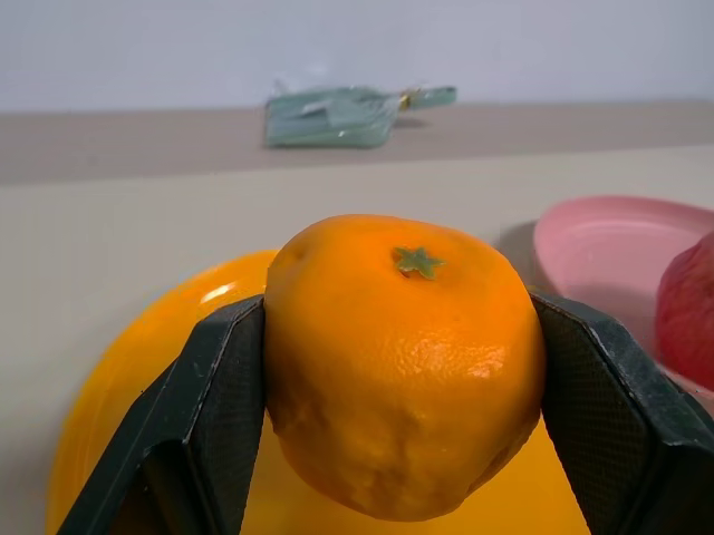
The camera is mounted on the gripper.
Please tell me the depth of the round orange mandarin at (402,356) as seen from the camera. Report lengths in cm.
7.3 cm.
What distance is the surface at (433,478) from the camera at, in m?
0.075 m.
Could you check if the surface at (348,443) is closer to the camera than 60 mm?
No.
